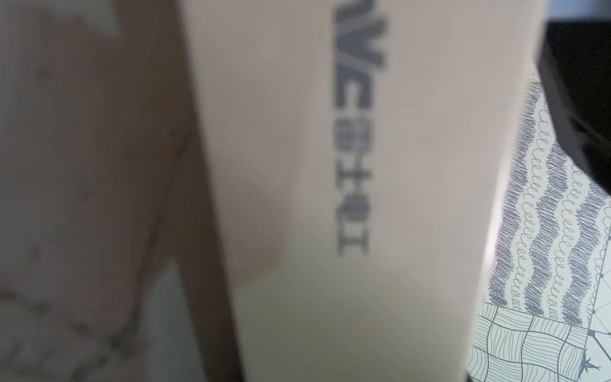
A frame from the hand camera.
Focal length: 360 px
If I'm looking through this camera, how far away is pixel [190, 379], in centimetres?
7.2 centimetres
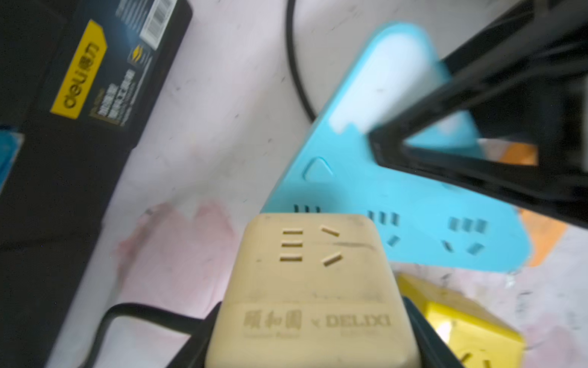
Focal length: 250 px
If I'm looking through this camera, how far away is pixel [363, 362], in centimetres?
6.2 centimetres
